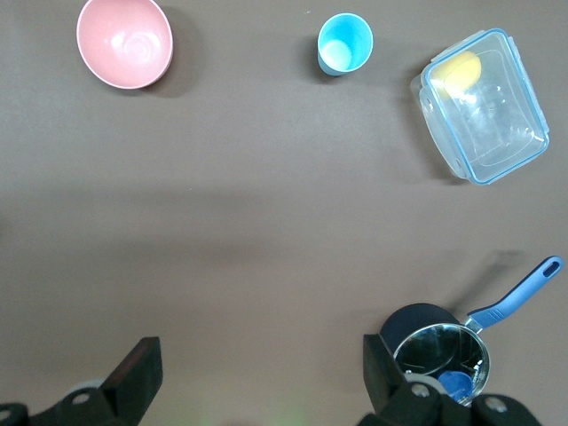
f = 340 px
- Which has the lower depth value, the surface at 455,350 or the surface at 150,344?
- the surface at 150,344
- What's the straight distance from the surface at 93,193 over to the surface at 461,126?
- about 60.2 cm
- Along the viewing direction, how far away is the surface at 93,193?
- about 58.0 cm
